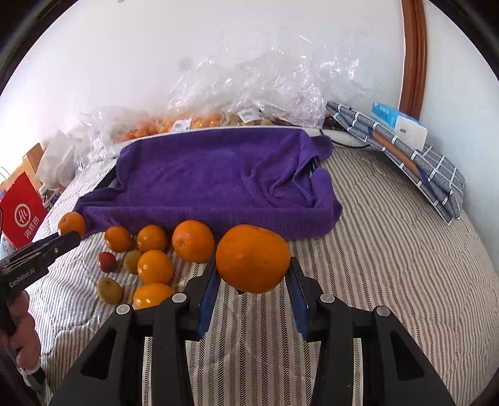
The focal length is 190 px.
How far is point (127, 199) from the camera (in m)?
0.244
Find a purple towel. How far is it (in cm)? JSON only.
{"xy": [227, 178], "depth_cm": 25.9}
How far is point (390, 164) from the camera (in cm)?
29.7
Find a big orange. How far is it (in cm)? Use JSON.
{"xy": [253, 257], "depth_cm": 9.7}
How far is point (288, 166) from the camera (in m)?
0.264
